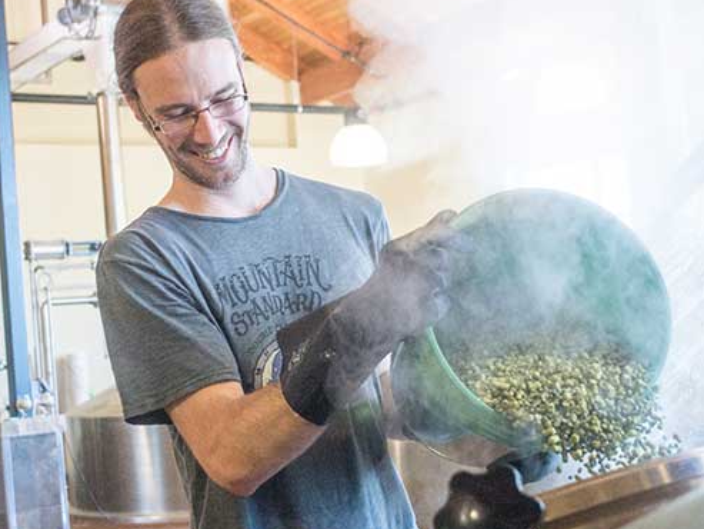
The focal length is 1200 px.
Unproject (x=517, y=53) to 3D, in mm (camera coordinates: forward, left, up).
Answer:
(2092, -285, 360)

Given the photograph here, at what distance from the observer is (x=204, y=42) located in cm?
149

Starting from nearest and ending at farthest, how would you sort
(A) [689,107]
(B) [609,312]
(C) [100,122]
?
(B) [609,312] → (A) [689,107] → (C) [100,122]

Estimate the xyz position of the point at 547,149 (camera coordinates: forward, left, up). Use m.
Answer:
(2.00, -0.32, 0.19)

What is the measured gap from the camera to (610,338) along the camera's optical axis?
1.41 metres

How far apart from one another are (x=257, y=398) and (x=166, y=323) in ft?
0.63

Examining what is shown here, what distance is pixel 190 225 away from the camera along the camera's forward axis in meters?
1.50

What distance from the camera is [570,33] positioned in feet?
7.45

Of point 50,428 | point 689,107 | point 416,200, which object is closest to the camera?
point 689,107

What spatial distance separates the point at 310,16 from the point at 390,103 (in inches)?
335

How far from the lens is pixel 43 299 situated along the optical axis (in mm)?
10610

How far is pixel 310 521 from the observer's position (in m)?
1.42

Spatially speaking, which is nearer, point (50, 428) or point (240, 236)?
point (240, 236)

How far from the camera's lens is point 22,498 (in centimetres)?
589

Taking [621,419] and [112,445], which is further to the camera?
[112,445]

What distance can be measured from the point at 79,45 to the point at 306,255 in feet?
19.1

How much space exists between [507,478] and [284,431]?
46 cm

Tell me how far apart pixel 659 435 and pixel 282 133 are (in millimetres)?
11090

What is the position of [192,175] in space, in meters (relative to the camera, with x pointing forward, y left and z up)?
(1.52, 0.20, 0.11)

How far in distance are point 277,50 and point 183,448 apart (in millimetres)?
10364

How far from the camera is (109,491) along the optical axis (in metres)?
8.52

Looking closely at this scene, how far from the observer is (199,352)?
4.53 feet

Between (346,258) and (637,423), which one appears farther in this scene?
(346,258)
